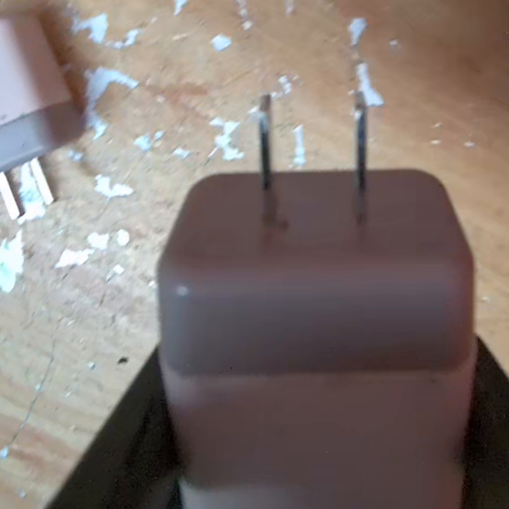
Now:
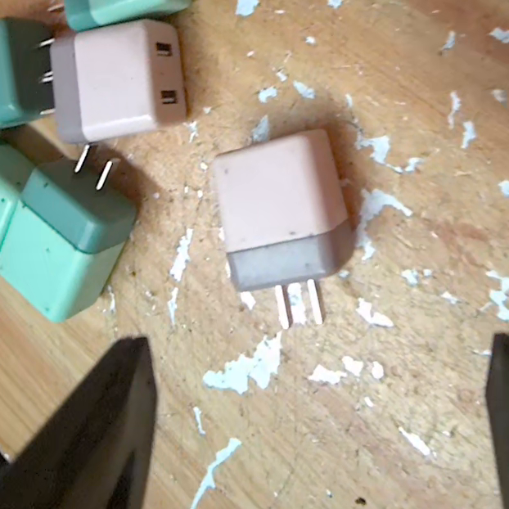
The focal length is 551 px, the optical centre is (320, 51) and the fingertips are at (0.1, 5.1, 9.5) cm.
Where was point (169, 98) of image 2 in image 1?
out of view
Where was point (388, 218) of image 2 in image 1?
[115, 93]
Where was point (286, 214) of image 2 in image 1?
out of view
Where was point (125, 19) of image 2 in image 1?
out of view
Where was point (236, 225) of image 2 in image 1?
out of view
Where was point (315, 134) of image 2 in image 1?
[22, 19]
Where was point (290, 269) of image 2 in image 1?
[6, 153]
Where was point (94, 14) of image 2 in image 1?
out of view
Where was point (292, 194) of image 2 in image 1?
out of view
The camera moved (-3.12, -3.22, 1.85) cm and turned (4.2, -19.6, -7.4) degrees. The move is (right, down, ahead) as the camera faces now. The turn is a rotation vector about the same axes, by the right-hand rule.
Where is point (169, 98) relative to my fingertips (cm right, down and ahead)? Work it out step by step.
In image 1: out of view, so can't triangulate
Estimated depth ≈ 22.4 cm
Right of the camera = (x − centre x) × depth / focal length = (169 − 320) × 22.4 / 551 = -6.1 cm
Down from the camera = (y − centre y) × depth / focal length = (98 − 51) × 22.4 / 551 = 1.9 cm
From the fingertips = (right, down, depth) − fingertips = (-6.1, 1.9, 22.4) − (0.1, 5.1, 9.5) = (-6.2, -3.2, 12.9) cm
Would the fingertips close on that exact spot? no
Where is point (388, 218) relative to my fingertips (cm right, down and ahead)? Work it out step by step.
In image 1: (115, 93)
Lens distortion: small, but non-square pixels can throw off triangulation
Estimated depth ≈ 20.3 cm
Right of the camera ≈ 2.5 cm
Down from the camera ≈ 5.7 cm
From the fingertips = (right, down, depth) − fingertips = (2.5, 5.7, 20.3) − (0.1, 5.1, 9.5) = (2.4, 0.6, 10.8) cm
Would the fingertips close on that exact spot? no
